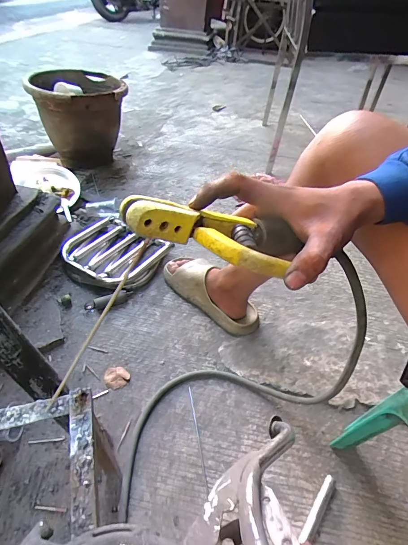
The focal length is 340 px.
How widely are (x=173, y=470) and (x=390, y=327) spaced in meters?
0.64

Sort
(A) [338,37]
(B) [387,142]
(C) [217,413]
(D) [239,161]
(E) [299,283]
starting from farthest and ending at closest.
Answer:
(D) [239,161] → (A) [338,37] → (C) [217,413] → (B) [387,142] → (E) [299,283]

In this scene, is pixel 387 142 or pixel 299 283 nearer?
pixel 299 283

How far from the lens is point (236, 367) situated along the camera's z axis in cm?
74.7

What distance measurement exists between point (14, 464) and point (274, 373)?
51.9 centimetres

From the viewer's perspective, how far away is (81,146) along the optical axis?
1303mm

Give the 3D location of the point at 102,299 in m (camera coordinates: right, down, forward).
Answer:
(-0.248, 0.066, 0.819)

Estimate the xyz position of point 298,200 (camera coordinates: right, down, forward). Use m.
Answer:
(0.086, -0.065, 0.305)

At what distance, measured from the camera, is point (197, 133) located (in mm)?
1686

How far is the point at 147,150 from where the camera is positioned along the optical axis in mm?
1514

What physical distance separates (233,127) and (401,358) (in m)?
1.42

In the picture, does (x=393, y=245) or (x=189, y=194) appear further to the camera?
(x=189, y=194)

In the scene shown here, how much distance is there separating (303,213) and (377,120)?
0.20 m

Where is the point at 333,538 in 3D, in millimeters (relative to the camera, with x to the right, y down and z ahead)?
(210, 430, 544)

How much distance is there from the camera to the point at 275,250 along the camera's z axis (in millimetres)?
339

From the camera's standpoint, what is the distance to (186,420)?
662 mm

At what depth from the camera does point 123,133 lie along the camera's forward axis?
63.88 inches

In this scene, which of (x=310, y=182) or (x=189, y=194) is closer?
(x=310, y=182)

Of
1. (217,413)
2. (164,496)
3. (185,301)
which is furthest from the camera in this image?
(185,301)

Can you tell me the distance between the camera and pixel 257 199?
12.08 inches

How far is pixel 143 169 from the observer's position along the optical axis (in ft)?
4.57

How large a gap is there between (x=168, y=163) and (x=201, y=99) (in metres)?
0.88

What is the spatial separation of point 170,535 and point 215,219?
519 millimetres
